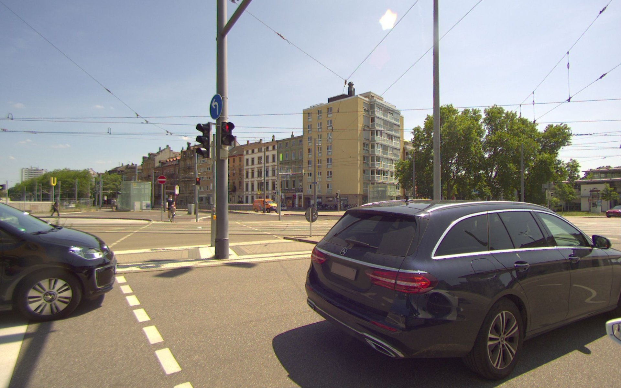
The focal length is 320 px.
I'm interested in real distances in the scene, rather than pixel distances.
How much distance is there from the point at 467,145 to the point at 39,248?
61.0 m

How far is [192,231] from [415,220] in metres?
13.5

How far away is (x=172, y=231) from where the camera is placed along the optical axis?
14.4 meters

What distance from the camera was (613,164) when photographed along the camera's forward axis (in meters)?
79.8

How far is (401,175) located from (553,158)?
27511mm

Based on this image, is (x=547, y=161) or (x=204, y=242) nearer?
(x=204, y=242)

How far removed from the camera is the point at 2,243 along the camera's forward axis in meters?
3.55

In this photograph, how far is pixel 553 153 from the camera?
62.6m

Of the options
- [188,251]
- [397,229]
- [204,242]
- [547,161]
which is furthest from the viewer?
[547,161]

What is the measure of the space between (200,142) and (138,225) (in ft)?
41.9

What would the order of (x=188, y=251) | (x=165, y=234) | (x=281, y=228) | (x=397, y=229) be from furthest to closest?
(x=281, y=228) → (x=165, y=234) → (x=188, y=251) → (x=397, y=229)

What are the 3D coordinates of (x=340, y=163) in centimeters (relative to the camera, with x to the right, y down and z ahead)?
(591, -674, 6762)

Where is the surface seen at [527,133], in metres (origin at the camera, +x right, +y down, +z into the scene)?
(45.57, -12.85, 67.52)

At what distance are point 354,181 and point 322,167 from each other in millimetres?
9005

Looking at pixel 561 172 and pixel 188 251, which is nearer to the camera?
pixel 188 251

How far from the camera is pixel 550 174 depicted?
62298mm

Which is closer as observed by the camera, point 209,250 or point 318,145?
point 209,250

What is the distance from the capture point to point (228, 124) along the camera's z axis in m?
7.44

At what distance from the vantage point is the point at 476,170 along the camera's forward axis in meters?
60.8

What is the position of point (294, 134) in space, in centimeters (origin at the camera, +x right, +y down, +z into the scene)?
(-440, -1425, 7634)

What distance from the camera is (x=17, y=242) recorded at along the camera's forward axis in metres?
3.60

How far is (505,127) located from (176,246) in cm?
6940

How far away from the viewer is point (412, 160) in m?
62.8
